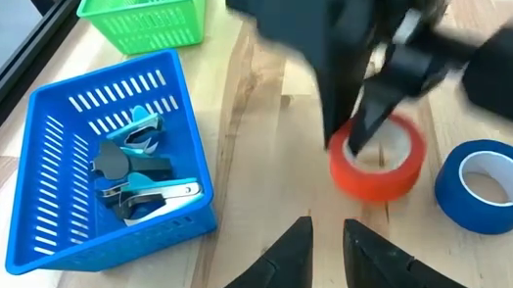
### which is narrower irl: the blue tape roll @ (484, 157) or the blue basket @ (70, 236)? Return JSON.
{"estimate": "blue tape roll"}

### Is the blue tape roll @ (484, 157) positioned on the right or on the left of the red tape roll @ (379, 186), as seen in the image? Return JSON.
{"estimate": "right"}

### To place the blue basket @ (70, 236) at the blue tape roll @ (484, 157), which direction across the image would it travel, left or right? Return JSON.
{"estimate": "right"}

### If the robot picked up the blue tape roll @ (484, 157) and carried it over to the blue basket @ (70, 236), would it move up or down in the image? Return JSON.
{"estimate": "down"}

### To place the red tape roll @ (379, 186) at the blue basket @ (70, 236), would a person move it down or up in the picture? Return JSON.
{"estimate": "down"}

